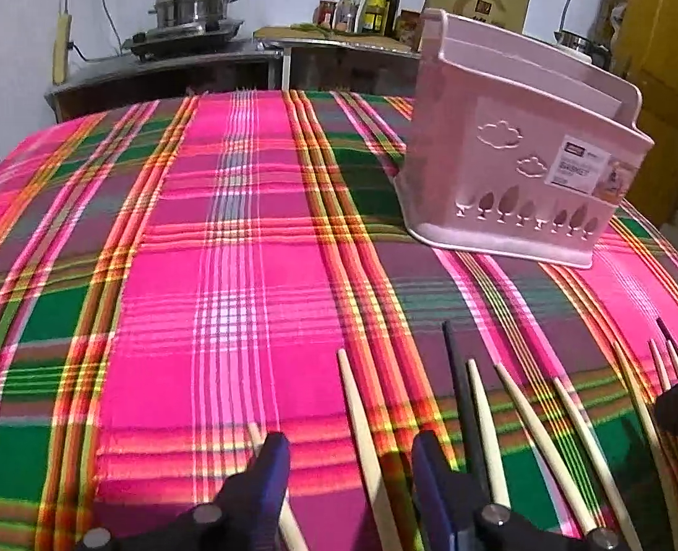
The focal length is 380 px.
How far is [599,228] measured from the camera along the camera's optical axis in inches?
8.59

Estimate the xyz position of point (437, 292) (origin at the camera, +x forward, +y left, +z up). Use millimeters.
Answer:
(191, -50, -8)

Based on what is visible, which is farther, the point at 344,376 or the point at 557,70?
the point at 557,70

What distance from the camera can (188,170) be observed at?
27.6cm

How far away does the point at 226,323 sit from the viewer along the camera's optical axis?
16.3 cm

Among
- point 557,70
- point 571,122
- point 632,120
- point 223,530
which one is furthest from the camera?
point 557,70

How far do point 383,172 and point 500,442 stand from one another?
224 mm

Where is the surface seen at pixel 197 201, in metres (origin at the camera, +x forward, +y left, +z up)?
(0.240, 0.094, 0.052)

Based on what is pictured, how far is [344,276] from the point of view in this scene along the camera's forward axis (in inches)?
7.66

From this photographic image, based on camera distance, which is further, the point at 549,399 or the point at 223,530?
the point at 549,399

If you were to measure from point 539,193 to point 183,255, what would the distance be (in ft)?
0.680

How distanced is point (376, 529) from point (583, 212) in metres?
0.222

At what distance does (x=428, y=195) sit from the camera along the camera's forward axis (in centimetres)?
21.8

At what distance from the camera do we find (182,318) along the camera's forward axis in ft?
0.536

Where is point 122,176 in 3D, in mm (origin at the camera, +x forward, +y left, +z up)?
(269, 175, 88)

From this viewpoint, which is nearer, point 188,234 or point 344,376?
point 344,376

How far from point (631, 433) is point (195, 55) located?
1138 millimetres

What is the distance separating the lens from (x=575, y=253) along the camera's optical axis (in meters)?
0.231

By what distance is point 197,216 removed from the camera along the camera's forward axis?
227mm

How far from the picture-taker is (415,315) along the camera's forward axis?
0.178 m

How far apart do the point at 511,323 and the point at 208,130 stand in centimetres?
32.2

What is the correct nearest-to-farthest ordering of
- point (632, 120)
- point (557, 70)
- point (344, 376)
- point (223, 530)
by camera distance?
point (223, 530) < point (344, 376) < point (632, 120) < point (557, 70)

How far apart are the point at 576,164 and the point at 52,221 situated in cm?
34.8
